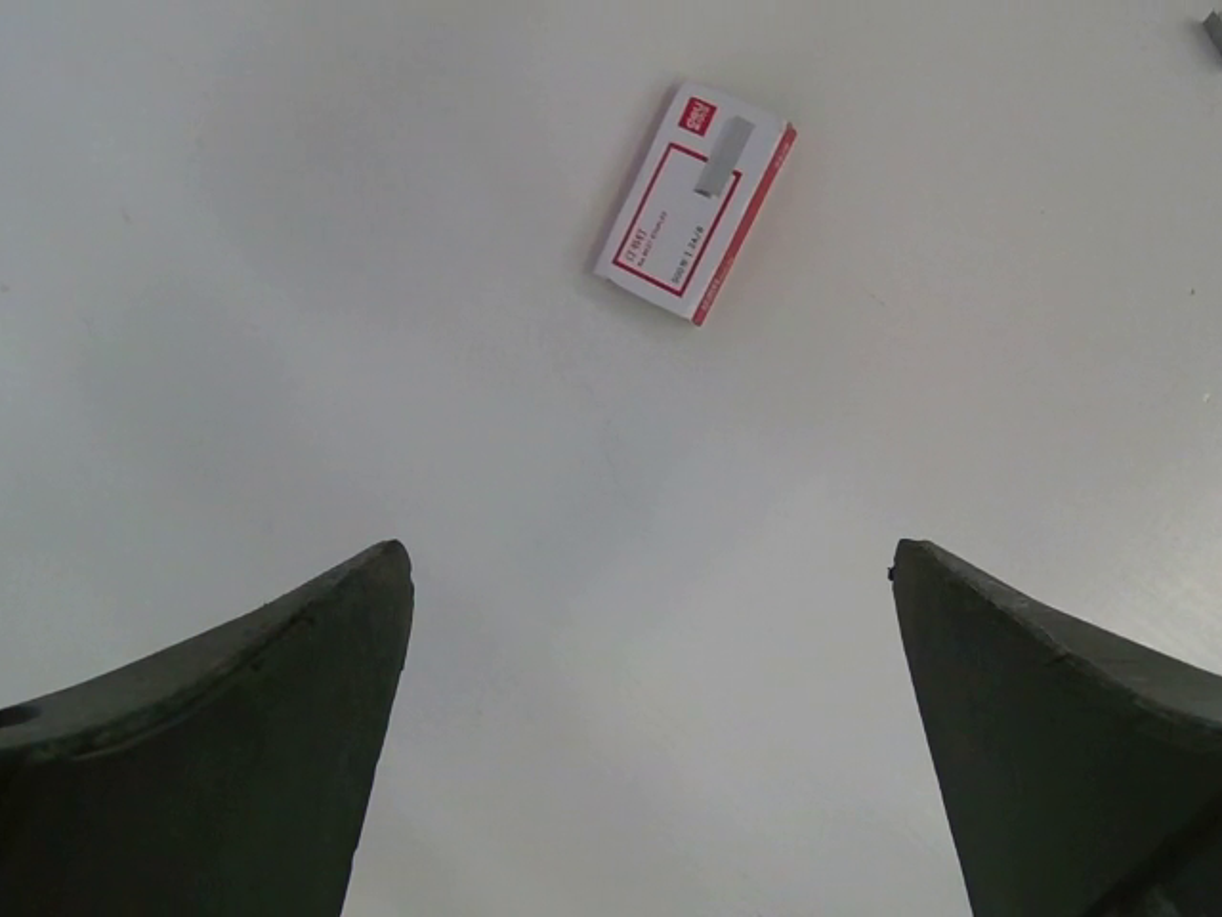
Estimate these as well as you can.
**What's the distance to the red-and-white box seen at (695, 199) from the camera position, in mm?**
around 264 mm

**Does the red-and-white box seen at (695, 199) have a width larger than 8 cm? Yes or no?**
no

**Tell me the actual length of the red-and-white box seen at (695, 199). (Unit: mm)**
around 69 mm

